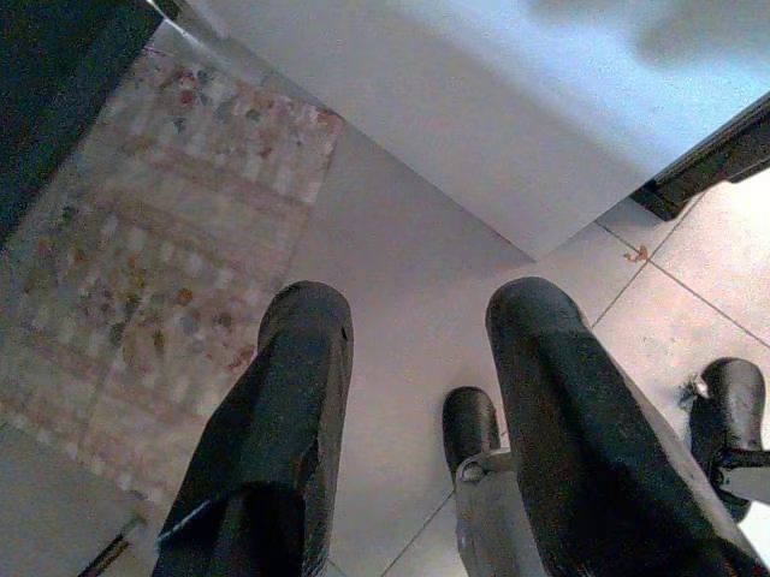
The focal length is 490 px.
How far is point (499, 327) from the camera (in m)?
0.10
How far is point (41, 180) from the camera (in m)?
0.73
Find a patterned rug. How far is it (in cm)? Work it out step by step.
Position in the image: (142, 271)
Endpoints: (49, 444), (250, 85)
Size in pixels = √((250 − 49)² + (444 − 85)²) = 411 px
Actual size ≈ 60.4 cm
Depth = focal length × actual size / size in pixels = 490 × 60.4 / 411 = 72.0 cm
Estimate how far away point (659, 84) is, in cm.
16.9
